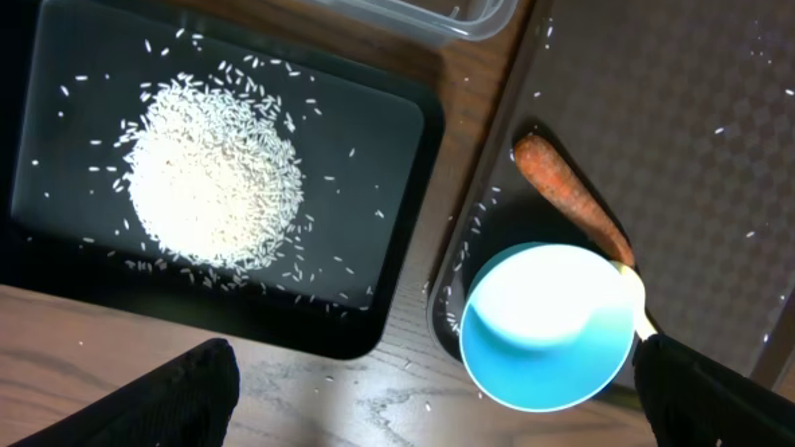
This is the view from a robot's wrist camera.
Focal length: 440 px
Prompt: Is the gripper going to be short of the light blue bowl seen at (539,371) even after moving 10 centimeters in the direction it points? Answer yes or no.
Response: yes

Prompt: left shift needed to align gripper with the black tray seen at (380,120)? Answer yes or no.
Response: yes

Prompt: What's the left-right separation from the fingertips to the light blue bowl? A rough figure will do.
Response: right by 8 centimeters

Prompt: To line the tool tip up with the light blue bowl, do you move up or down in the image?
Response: down

